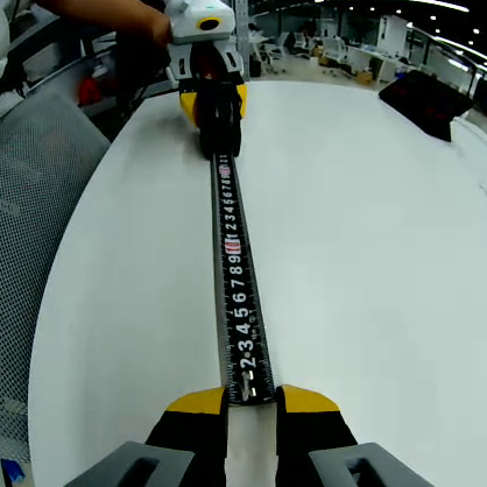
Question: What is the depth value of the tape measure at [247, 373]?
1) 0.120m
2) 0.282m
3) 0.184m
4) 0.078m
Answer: 1)

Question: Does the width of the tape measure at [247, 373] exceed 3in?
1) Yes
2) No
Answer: 2)

